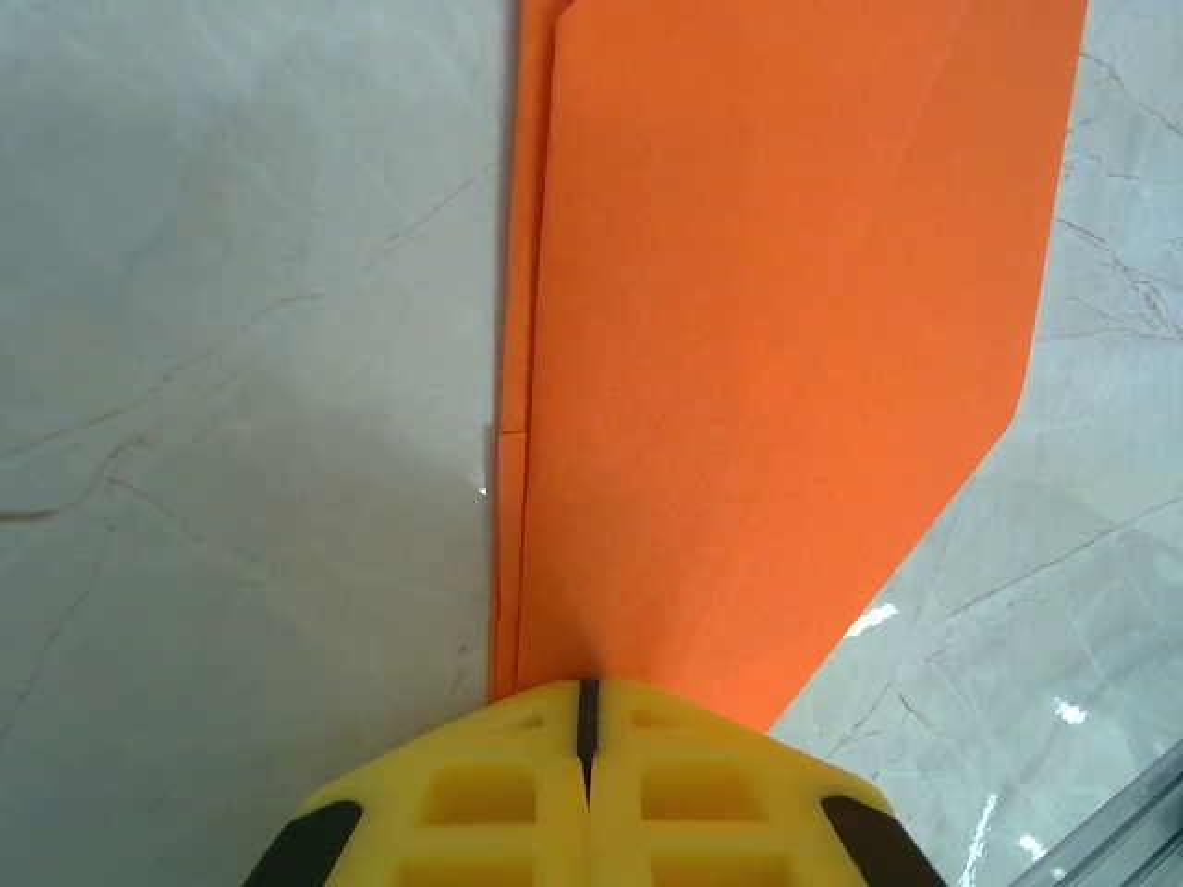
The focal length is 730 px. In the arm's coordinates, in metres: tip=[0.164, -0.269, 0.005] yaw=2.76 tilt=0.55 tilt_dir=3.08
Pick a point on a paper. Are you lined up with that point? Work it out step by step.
Paper: pixel (777, 333)
Spot straight below the gripper: (580, 713)
Offset right in the image ≈ 0.028 m
Offset up in the image ≈ 0.048 m
Image right, in the arm's axes = (cos(yaw), sin(yaw)) = (cos(2.76), sin(2.76)) = (-0.928, 0.372)
Image up, in the arm's axes = (-sin(yaw), cos(yaw)) = (-0.372, -0.928)
Move = offset right × image right + offset up × image up = 0.028 × (-0.928, 0.372) + 0.048 × (-0.372, -0.928) = (-0.044, -0.034) m
Goal = tip + move = (0.164, -0.269) + (-0.044, -0.034) = (0.120, -0.303) m
Length of the move = √((-0.044)² + (-0.034)²) = 0.056 m
Lined up (within 0.02 m)? 0.056 ≥ 0.02, so no
